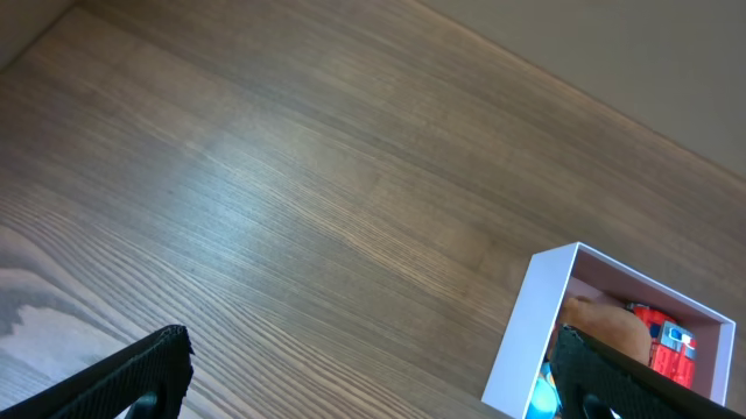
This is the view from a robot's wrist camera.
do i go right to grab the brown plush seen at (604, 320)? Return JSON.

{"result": true}

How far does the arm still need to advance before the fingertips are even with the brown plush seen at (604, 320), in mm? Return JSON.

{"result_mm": 238}

